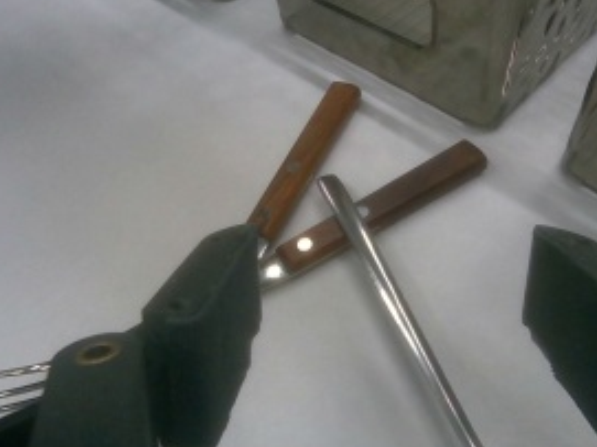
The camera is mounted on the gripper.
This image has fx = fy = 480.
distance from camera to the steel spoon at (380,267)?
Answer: 182 mm
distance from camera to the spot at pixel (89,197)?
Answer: 237 mm
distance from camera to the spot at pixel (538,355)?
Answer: 158 mm
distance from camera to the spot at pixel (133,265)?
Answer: 210 mm
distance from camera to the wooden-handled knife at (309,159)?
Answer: 213 mm
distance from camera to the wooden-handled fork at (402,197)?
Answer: 195 mm
